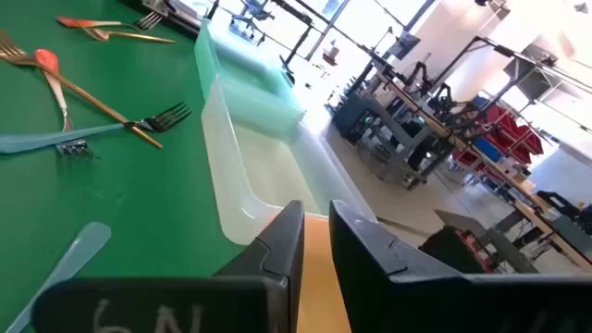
A vertical partition drawn in the image halfway between the gold fork handle at (112, 112) and the slim teal-handled fork at (15, 142) splits the picture in two. Which part holds the gold fork handle at (112, 112): left or right? Answer in JSON.
Answer: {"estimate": "right"}
Someone behind the camera has a finger on the slim teal-handled fork at (15, 142). Should I tell them to slide it left or right to reach the gold fork handle at (112, 112)? Answer in JSON.
Answer: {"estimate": "right"}
